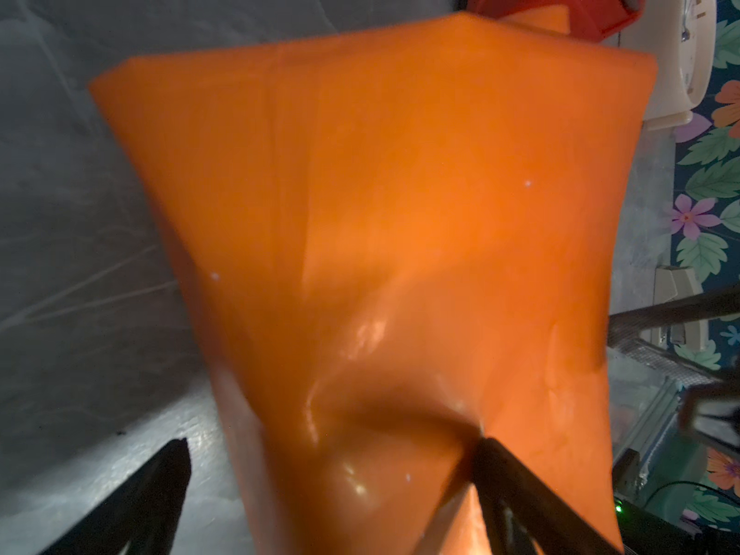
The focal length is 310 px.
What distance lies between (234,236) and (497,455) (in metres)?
0.083

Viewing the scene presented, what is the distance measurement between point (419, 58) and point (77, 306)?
11.3 centimetres

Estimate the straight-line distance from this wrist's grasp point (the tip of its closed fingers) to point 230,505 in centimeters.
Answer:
6.4

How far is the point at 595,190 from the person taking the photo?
0.106 m

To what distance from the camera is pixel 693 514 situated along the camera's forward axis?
0.561m

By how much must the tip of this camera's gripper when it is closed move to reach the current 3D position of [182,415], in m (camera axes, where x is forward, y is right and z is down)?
(0.013, -0.057, -0.004)

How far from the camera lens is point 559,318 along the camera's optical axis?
0.107 m

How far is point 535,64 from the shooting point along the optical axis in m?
0.084

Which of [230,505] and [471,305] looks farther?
[230,505]

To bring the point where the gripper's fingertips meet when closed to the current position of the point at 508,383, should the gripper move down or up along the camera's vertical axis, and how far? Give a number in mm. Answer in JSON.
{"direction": "up", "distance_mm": 21}

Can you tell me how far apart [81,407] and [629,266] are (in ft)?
1.595

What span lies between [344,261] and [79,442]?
0.105 meters

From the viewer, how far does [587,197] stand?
104 millimetres

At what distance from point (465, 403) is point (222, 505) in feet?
0.345

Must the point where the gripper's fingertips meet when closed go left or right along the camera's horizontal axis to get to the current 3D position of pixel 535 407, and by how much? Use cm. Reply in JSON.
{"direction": "right", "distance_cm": 6.4}

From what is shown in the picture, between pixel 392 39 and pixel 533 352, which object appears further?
pixel 533 352

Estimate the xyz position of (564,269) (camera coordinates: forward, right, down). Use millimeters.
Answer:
(103, 59, -2)

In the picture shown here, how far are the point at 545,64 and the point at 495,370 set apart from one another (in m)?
0.077

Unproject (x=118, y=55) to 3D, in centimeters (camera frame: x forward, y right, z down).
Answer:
(8.7, -7.7, -6.4)

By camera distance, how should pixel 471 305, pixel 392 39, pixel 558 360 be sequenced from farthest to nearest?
1. pixel 558 360
2. pixel 471 305
3. pixel 392 39

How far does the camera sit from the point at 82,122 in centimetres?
8.4

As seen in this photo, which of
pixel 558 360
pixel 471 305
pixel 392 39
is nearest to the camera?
pixel 392 39

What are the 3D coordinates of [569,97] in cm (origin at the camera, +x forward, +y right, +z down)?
(9.4, 5.4, -4.7)

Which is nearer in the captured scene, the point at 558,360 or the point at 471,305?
the point at 471,305

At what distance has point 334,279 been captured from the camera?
61mm

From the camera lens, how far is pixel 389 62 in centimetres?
6.3

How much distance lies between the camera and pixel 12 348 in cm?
7.8
